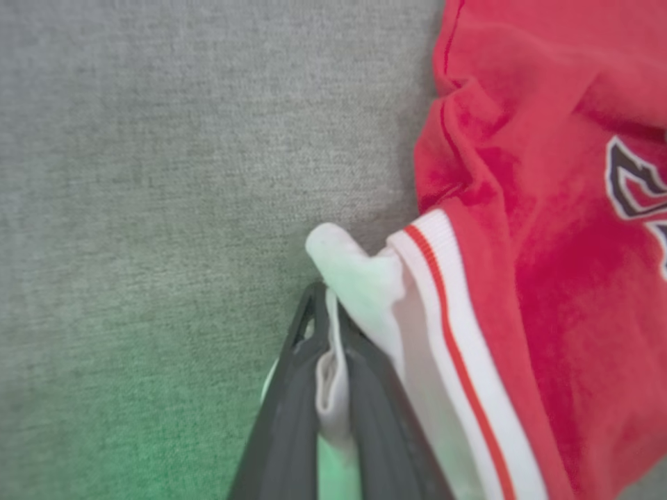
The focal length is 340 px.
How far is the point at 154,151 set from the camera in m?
0.096

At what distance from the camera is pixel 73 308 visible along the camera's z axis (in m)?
0.089

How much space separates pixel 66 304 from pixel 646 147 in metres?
0.194

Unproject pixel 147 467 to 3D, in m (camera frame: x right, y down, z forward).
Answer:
(-0.050, 0.058, 0.090)

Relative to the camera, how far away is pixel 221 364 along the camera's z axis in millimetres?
95

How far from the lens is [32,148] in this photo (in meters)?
0.091

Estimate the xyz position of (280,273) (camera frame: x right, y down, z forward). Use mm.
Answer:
(-15, 7, 100)

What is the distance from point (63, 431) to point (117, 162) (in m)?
0.073

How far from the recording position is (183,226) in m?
0.096

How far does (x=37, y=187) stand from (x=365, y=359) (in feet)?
0.322

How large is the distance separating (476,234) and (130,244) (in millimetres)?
93

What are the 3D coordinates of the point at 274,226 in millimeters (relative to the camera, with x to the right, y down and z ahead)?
(-17, -7, 100)

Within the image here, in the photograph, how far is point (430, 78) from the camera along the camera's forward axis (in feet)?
0.370

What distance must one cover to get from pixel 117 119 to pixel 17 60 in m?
0.035

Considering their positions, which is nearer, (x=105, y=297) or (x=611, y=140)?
(x=105, y=297)

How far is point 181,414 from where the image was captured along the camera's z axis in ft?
0.303

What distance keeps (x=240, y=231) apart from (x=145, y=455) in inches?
2.57

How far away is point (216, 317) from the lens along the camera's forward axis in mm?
96

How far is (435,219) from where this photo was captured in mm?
87

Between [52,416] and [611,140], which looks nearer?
[52,416]
